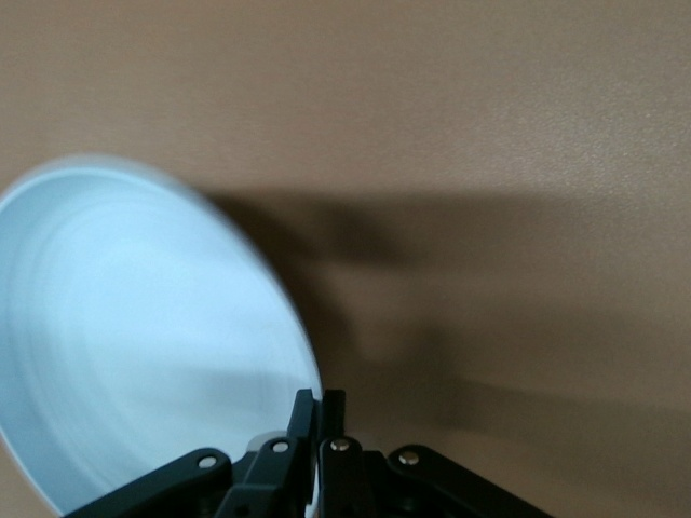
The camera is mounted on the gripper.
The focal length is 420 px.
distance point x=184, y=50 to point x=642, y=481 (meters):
0.28
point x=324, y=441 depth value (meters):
0.12
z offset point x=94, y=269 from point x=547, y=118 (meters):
0.04
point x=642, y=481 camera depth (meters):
0.16
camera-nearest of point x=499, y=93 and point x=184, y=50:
point x=499, y=93
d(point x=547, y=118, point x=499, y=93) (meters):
0.02
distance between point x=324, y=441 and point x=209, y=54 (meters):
0.18
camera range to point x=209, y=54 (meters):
0.20
